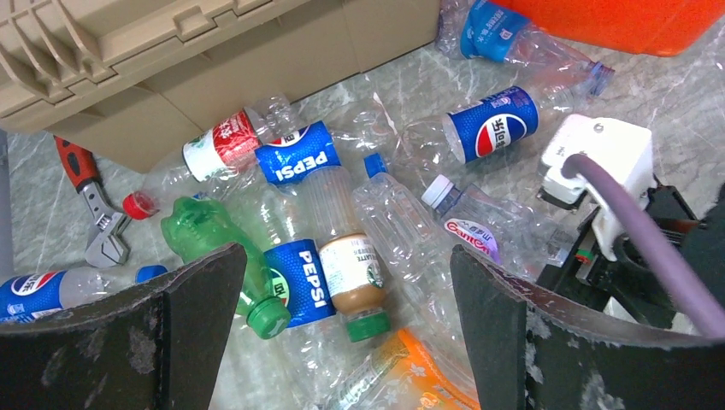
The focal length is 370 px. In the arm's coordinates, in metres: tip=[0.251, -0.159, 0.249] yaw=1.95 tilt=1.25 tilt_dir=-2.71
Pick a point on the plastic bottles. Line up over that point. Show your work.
Plastic bottles: pixel (397, 222)
Spot straight below the gripper: (388, 307)
Offset right in the picture ≈ 0.013 m
Offset up in the picture ≈ 0.071 m
Picture right, in the arm's axes = (cos(yaw), sin(yaw)) = (cos(1.95), sin(1.95)) = (-0.370, 0.929)
Picture up, in the arm's axes = (-sin(yaw), cos(yaw)) = (-0.929, -0.370)
Move = offset right * picture right + offset up * picture up = 0.013 * (-0.370, 0.929) + 0.071 * (-0.929, -0.370) = (-0.071, -0.014) m
Target = tip + move = (0.251, -0.159) + (-0.071, -0.014) = (0.180, -0.173) m
Distance to move = sqrt((-0.071)^2 + (-0.014)^2) = 0.072 m
Already lined up (within 0.02 m)? 0.072 >= 0.02, so no
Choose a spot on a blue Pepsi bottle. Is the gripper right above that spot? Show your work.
Blue Pepsi bottle: pixel (299, 286)
Spot straight below the gripper: (388, 307)
Offset right in the picture ≈ -0.077 m
Offset up in the picture ≈ 0.013 m
Picture right, in the arm's axes = (cos(yaw), sin(yaw)) = (cos(1.95), sin(1.95)) = (-0.370, 0.929)
Picture up, in the arm's axes = (-sin(yaw), cos(yaw)) = (-0.929, -0.370)
Move = offset right * picture right + offset up * picture up = -0.077 * (-0.370, 0.929) + 0.013 * (-0.929, -0.370) = (0.016, -0.076) m
Target = tip + move = (0.251, -0.159) + (0.016, -0.076) = (0.267, -0.235) m
Distance to move = sqrt(0.016^2 + (-0.076)^2) = 0.078 m
Lined up (within 0.02 m)? 0.078 >= 0.02, so no
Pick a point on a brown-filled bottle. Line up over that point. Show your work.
Brown-filled bottle: pixel (355, 286)
Spot straight below the gripper: (388, 307)
Offset right in the picture ≈ -0.026 m
Offset up in the picture ≈ 0.014 m
Picture right, in the arm's axes = (cos(yaw), sin(yaw)) = (cos(1.95), sin(1.95)) = (-0.370, 0.929)
Picture up, in the arm's axes = (-sin(yaw), cos(yaw)) = (-0.929, -0.370)
Move = offset right * picture right + offset up * picture up = -0.026 * (-0.370, 0.929) + 0.014 * (-0.929, -0.370) = (-0.003, -0.029) m
Target = tip + move = (0.251, -0.159) + (-0.003, -0.029) = (0.248, -0.188) m
Distance to move = sqrt((-0.003)^2 + (-0.029)^2) = 0.029 m
Already lined up (within 0.02 m)? 0.029 >= 0.02, so no
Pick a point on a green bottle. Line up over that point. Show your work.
Green bottle: pixel (214, 235)
Spot straight below the gripper: (388, 307)
Offset right in the picture ≈ -0.149 m
Offset up in the picture ≈ 0.054 m
Picture right, in the arm's axes = (cos(yaw), sin(yaw)) = (cos(1.95), sin(1.95)) = (-0.370, 0.929)
Picture up, in the arm's axes = (-sin(yaw), cos(yaw)) = (-0.929, -0.370)
Move = offset right * picture right + offset up * picture up = -0.149 * (-0.370, 0.929) + 0.054 * (-0.929, -0.370) = (0.005, -0.158) m
Target = tip + move = (0.251, -0.159) + (0.005, -0.158) = (0.256, -0.317) m
Distance to move = sqrt(0.005^2 + (-0.158)^2) = 0.158 m
Already lined up (within 0.02 m)? 0.158 >= 0.02, so no
